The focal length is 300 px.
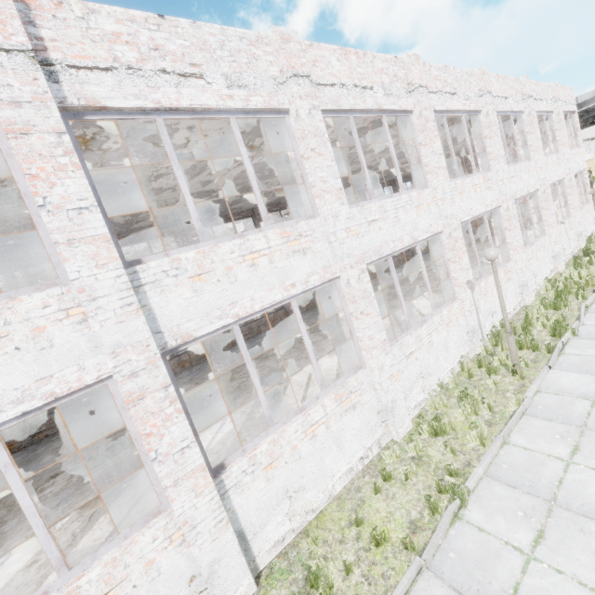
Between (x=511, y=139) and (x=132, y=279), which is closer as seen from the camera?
(x=132, y=279)

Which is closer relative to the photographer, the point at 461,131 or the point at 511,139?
the point at 461,131

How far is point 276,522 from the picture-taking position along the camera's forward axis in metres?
5.24

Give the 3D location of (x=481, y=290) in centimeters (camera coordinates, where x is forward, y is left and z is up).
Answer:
(1000, -617, 23)

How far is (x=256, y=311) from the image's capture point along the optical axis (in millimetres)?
5391

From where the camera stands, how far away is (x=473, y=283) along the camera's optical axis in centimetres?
934

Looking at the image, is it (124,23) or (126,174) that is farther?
(126,174)

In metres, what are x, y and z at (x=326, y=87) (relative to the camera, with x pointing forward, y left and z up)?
(6.55, -0.64, 4.61)

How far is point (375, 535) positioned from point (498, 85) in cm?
1572

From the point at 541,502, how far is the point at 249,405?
6.39 m

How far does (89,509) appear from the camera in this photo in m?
6.18

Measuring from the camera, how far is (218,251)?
195 inches

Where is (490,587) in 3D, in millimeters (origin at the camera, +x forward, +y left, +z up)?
(3867, -2508, -3764)

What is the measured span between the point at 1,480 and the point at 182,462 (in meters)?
9.19

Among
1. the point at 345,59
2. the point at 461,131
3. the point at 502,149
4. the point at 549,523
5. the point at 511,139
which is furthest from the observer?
the point at 511,139

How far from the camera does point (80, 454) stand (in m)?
8.92

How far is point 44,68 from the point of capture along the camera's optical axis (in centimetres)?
379

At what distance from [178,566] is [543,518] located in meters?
5.42

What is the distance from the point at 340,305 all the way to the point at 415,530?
4.23 meters

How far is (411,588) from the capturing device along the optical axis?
4.13 m

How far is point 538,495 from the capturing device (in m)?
4.76

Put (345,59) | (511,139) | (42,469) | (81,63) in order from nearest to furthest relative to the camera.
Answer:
(81,63) < (345,59) < (42,469) < (511,139)

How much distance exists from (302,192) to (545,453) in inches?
270
